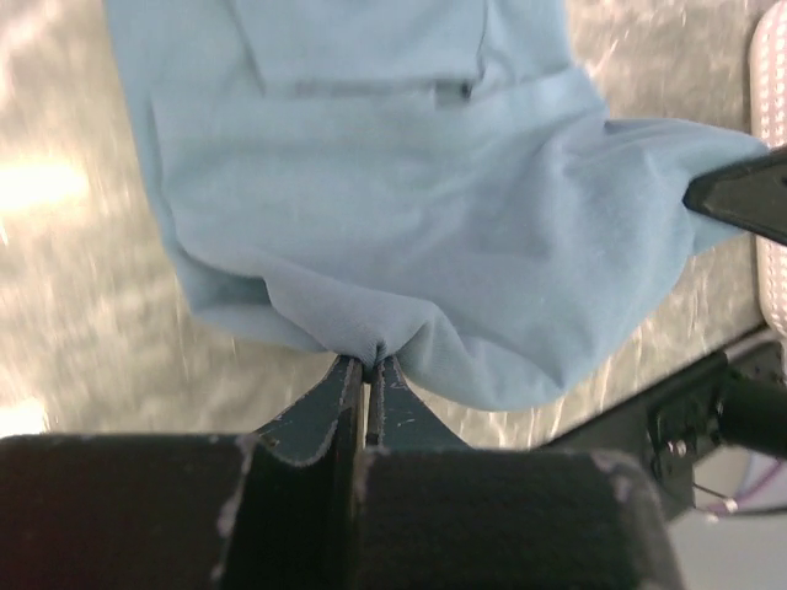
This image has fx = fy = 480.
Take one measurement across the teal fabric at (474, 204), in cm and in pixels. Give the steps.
True span: about 23.8 cm
Endpoints: (151, 204), (681, 204)
Span in the image = 681 - 151 = 530 px
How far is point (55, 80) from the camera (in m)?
0.193
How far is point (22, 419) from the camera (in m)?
0.197
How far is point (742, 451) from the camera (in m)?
0.466
